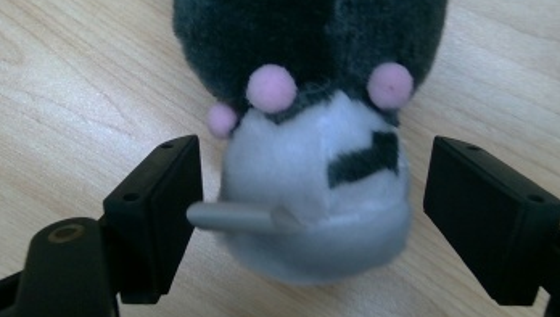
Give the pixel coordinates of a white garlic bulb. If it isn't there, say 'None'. None
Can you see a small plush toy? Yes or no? Yes.
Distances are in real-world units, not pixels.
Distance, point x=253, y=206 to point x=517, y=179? 5.5 cm.
